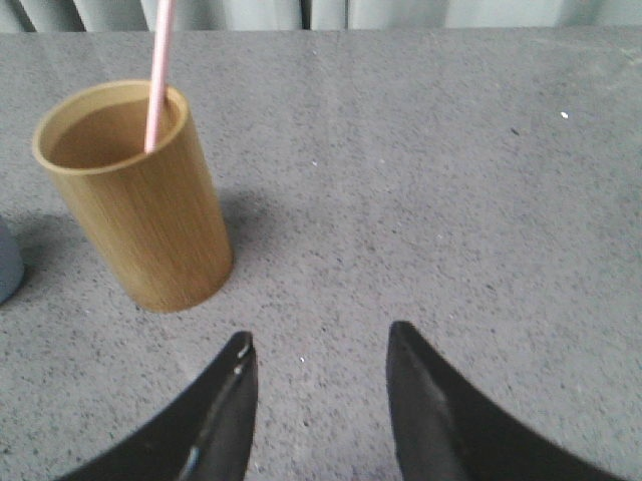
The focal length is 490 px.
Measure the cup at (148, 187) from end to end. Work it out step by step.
Actual size ≈ 14.7 cm
Endpoints: (86, 90), (216, 291)
Size in the image = √((216 − 86)² + (291 − 90)²) = 239 px
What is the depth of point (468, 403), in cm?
7.8
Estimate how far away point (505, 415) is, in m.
0.075
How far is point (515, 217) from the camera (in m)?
0.376
